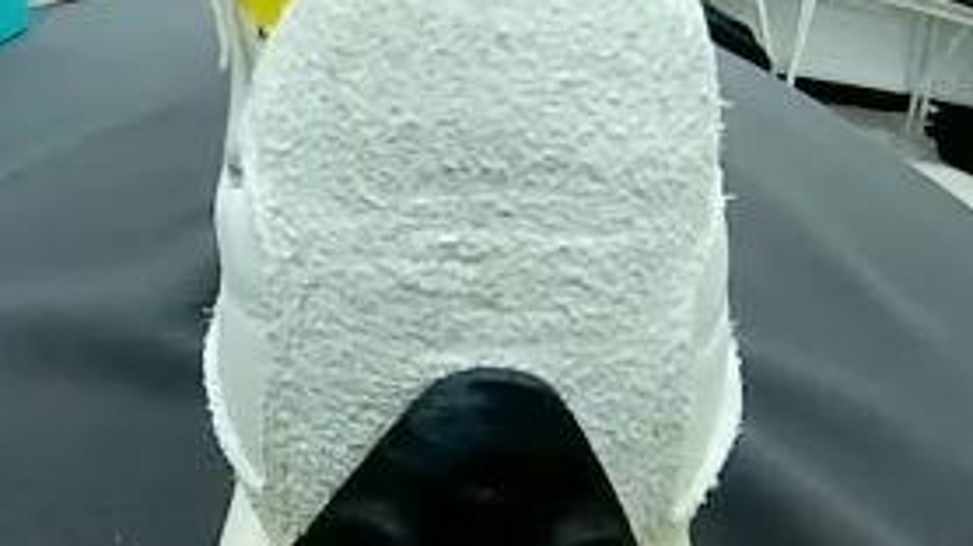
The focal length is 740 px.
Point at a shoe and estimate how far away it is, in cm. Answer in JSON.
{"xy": [467, 197], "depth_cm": 7.5}
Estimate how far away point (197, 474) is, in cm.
15.7
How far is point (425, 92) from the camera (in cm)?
7.3
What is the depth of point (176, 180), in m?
0.294
